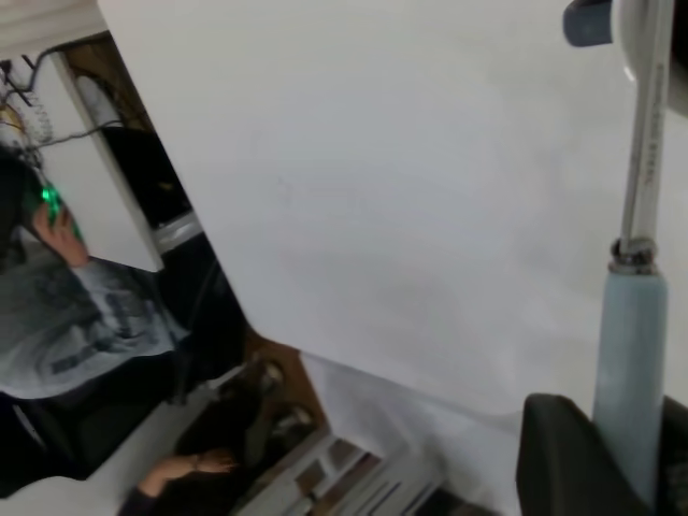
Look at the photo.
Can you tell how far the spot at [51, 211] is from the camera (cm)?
151.8cm
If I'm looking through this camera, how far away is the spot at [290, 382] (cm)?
271.9cm
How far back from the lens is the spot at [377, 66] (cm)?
45.7cm
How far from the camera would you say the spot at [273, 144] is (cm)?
59.7cm
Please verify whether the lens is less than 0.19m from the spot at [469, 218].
no
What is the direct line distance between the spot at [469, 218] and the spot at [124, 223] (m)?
0.933m
